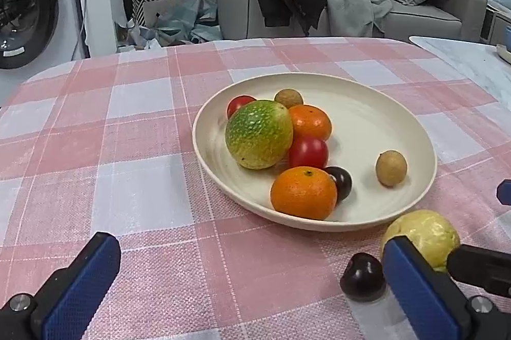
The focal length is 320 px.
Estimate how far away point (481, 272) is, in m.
0.106
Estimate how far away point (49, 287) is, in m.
0.070
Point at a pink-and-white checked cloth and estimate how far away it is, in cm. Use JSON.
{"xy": [137, 182], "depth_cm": 22.9}
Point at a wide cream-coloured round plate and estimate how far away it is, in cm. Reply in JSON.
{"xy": [393, 126], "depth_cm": 27.7}
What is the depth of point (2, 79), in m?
1.056
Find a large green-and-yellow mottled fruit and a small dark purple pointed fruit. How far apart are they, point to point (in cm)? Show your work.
Large green-and-yellow mottled fruit: at (258, 133), depth ≈ 20.9 cm
Small dark purple pointed fruit: at (363, 278), depth ≈ 14.8 cm
Gap in the image plane ≈ 9.5 cm
Depth gap = 20.9 - 14.8 = 6.1 cm
Distance = sqrt(gap in the image plane^2 + depth gap^2) = sqrt(9.5^2 + 6.1^2) = 11.3 cm
